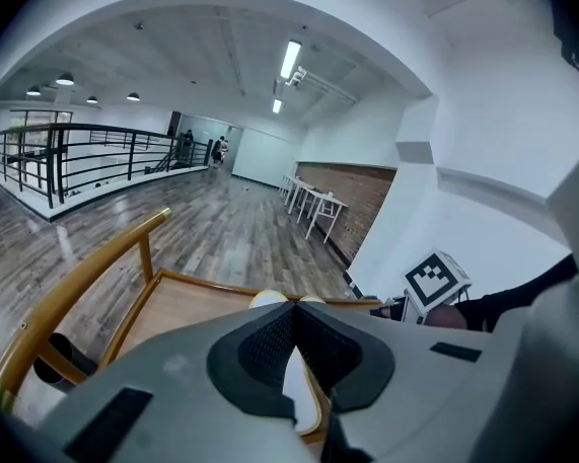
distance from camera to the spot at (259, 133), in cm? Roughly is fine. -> Estimated at 459 centimetres.
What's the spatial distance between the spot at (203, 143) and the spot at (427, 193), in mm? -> It's about 5831 millimetres.
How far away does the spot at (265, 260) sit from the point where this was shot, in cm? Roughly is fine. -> Close to 163 centimetres.
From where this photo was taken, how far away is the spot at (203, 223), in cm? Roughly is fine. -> The camera is 189 centimetres from the spot at (203, 223).
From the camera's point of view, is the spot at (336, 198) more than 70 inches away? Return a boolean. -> true
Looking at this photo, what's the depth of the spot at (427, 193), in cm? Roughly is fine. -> The camera is 103 centimetres from the spot at (427, 193).
